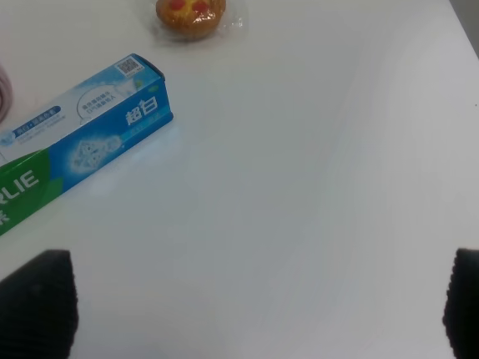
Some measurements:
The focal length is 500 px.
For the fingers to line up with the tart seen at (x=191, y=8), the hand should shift 6.3 cm left.
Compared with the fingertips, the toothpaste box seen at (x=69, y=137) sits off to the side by 14.6 cm left.
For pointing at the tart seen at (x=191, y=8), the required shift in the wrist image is up.
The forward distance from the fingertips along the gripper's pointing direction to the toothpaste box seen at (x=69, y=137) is 27.9 cm.
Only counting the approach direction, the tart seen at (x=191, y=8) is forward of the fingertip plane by 44.0 cm.
